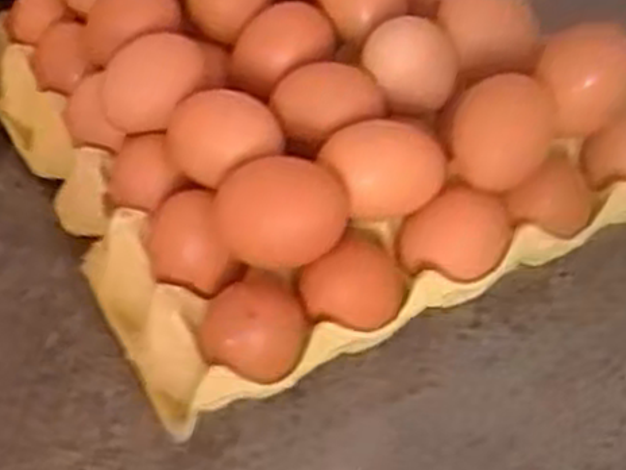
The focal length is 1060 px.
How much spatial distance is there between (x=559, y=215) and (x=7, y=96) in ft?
0.968

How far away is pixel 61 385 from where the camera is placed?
1.504 ft

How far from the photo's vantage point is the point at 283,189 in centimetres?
41.0

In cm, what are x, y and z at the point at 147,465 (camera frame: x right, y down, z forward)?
(-6.7, 9.4, 42.8)

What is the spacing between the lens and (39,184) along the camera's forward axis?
0.535 m

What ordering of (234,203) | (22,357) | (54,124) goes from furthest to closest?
(54,124), (22,357), (234,203)

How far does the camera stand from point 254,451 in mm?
433

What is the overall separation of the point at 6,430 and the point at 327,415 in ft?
0.449

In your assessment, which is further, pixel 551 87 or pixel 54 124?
pixel 54 124

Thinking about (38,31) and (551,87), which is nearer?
(551,87)

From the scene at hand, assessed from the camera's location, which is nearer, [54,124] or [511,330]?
[511,330]

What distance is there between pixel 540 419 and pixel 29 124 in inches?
11.78

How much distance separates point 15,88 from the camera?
55.5cm

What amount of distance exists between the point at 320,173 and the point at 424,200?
59 mm

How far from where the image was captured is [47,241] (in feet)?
1.695

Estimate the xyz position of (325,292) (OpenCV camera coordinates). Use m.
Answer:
(0.005, 0.023, 0.428)

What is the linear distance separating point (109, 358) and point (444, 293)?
15.0 cm

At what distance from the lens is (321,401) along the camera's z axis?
1.468 feet

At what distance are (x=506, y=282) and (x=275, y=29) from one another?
15.7 centimetres

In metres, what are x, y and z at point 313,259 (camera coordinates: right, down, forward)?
(0.000, 0.010, 0.427)

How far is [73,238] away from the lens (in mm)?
508

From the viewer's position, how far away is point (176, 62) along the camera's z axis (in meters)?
0.475

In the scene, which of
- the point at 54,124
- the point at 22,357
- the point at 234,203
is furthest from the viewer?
the point at 54,124
